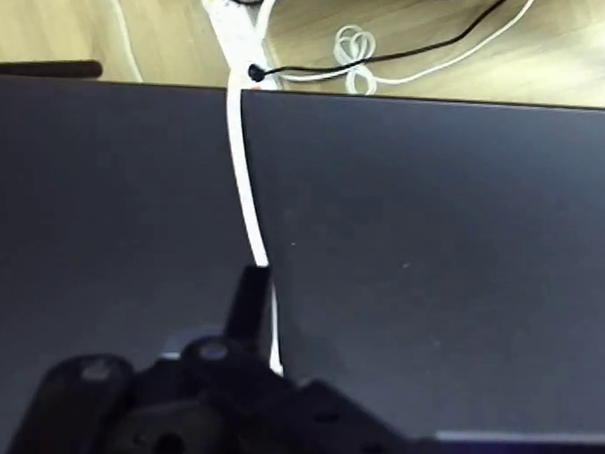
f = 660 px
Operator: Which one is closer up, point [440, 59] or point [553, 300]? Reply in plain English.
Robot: point [553, 300]
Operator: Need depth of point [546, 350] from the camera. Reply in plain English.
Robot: Its depth is about 0.526 m.
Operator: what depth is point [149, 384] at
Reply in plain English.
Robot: Its depth is about 0.115 m.
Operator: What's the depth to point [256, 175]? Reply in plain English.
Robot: The camera is 0.565 m from point [256, 175].
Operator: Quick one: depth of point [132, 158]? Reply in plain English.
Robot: 0.598 m or so.
